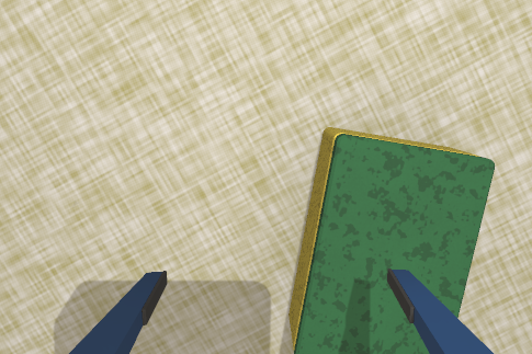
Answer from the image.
Sideways distance, fingertips to the sponge, in millimeters? A rough figure will do. Return JSON. Positive means right. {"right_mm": 39}
Operator question: how far should I jog the arm left/right and up/down to center on the spot at 103,113, in millimeters? A rough figure will do. Return JSON. Positive means right and up. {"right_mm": -75, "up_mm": 44}
Gripper aimed at the spot at 75,241, within 50 millimetres? Return JSON. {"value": false}
